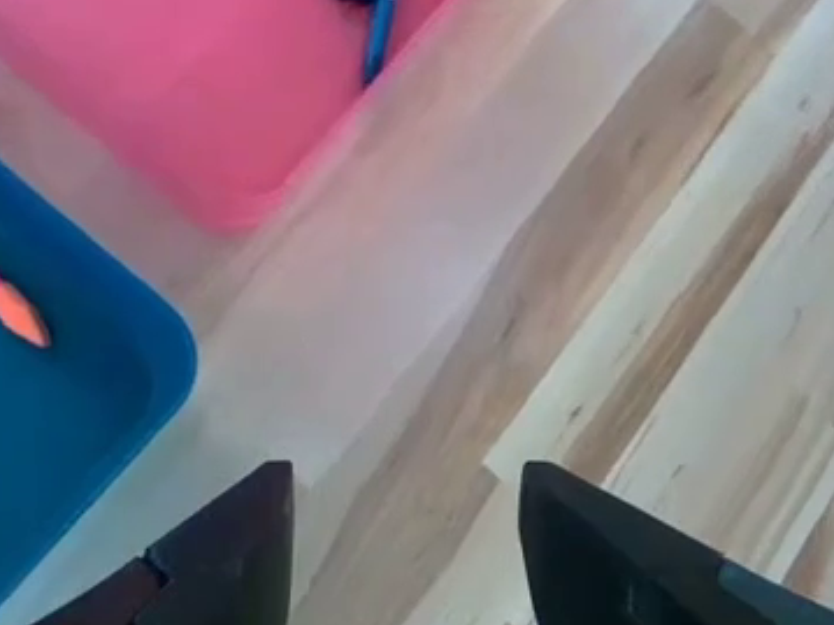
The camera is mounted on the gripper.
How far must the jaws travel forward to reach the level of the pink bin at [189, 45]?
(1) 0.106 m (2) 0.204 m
2

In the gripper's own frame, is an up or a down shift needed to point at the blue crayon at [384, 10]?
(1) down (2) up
2

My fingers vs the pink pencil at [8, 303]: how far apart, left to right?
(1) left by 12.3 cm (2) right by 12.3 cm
1

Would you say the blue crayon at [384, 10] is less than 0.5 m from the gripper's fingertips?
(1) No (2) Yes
2

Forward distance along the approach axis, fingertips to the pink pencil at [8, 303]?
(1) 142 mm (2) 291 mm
1

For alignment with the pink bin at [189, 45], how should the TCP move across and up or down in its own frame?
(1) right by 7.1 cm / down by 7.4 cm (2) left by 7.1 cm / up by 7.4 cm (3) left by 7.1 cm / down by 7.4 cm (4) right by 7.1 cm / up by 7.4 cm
2

